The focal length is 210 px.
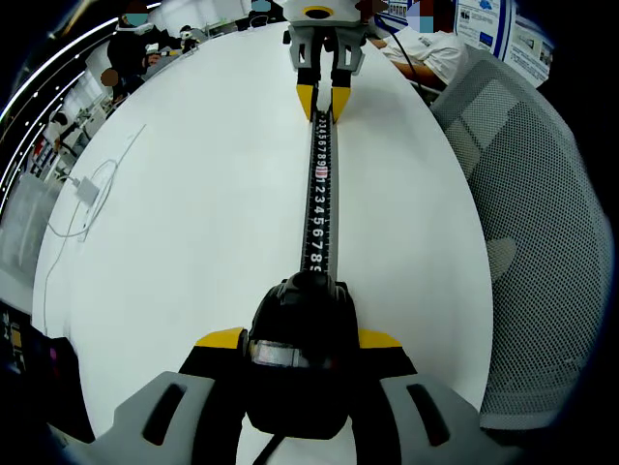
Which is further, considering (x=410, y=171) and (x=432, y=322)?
(x=410, y=171)

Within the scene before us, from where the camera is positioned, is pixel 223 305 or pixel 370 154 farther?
pixel 370 154

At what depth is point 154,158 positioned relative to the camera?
0.250 meters

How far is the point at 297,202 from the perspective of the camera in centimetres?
18.7

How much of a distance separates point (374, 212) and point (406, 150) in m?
0.099

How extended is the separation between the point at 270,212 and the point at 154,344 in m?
0.177

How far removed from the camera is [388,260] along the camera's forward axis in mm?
163

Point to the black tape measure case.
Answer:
[299,350]

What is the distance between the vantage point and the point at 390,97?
25.3cm

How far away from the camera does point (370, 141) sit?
0.696 ft

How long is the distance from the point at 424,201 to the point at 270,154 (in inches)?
6.77

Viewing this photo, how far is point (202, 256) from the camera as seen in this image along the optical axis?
17.2cm

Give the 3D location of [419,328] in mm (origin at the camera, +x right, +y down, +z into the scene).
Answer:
(95, 76, 138)

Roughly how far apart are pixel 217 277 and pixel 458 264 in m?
0.222

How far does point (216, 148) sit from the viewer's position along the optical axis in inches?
9.10

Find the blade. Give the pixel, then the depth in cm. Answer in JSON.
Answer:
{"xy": [317, 198], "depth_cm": 18.0}

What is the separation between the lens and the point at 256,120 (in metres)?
0.247

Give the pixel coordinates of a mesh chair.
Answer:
(541, 252)

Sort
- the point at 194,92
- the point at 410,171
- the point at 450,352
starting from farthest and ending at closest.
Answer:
1. the point at 194,92
2. the point at 410,171
3. the point at 450,352

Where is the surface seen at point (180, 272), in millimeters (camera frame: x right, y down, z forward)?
(-118, 34, 166)
